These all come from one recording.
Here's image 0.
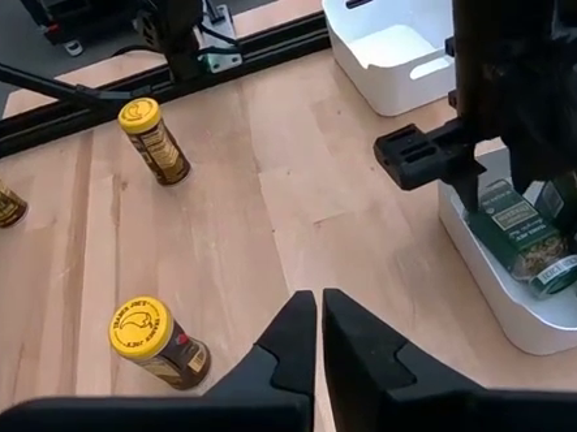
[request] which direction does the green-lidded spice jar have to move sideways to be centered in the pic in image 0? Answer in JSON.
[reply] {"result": "left"}
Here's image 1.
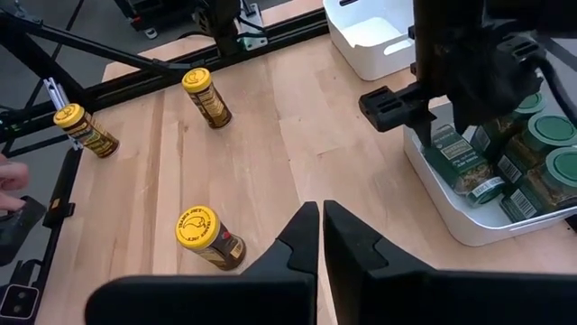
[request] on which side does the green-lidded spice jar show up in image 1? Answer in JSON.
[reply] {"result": "right"}
